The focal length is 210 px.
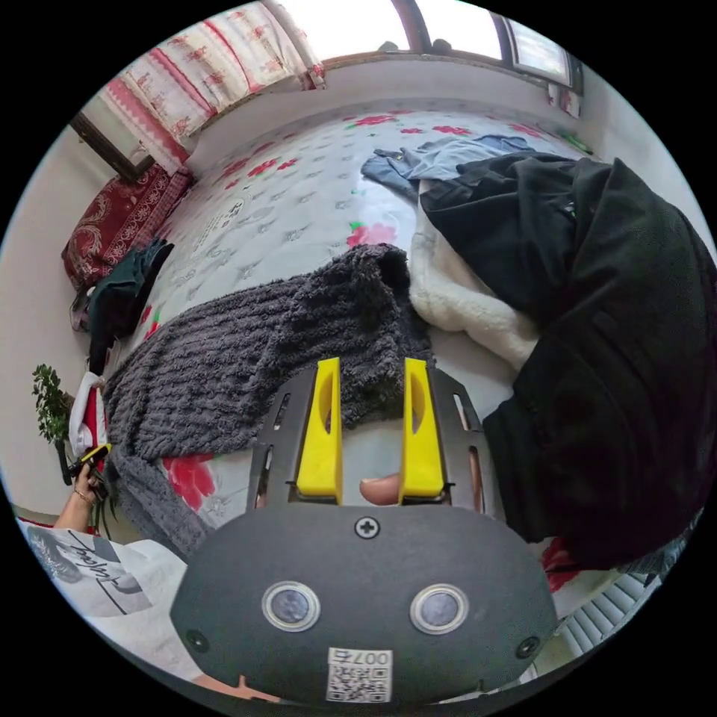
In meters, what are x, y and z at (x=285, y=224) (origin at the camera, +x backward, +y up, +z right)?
(-0.404, 0.332, -0.175)

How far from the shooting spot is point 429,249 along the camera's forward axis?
0.27 metres

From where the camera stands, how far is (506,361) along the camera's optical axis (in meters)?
0.23

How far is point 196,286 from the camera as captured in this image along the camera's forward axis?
0.43 m

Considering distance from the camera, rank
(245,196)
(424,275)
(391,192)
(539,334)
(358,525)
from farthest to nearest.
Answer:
1. (245,196)
2. (391,192)
3. (424,275)
4. (539,334)
5. (358,525)

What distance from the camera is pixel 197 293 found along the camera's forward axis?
1.381ft

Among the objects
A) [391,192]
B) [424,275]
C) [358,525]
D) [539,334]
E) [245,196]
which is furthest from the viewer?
[245,196]

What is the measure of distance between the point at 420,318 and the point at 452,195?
19.3 centimetres

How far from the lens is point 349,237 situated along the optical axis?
0.34 m

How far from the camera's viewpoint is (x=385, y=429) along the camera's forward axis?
24.6 centimetres

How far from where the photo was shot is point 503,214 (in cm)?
18.6

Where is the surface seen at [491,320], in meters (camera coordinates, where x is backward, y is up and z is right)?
(-0.211, 0.055, 0.148)

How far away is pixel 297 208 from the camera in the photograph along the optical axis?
0.41m

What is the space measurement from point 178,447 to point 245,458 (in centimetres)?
15.6

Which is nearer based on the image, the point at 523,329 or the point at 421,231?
the point at 523,329

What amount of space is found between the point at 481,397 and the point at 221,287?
539mm

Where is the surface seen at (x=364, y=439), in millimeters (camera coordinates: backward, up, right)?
(-248, -87, 4)

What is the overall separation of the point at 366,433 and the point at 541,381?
0.671ft

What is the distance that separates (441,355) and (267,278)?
34.0 centimetres

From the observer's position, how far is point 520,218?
0.17 meters

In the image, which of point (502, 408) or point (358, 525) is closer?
point (358, 525)

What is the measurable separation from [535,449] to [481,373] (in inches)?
4.52
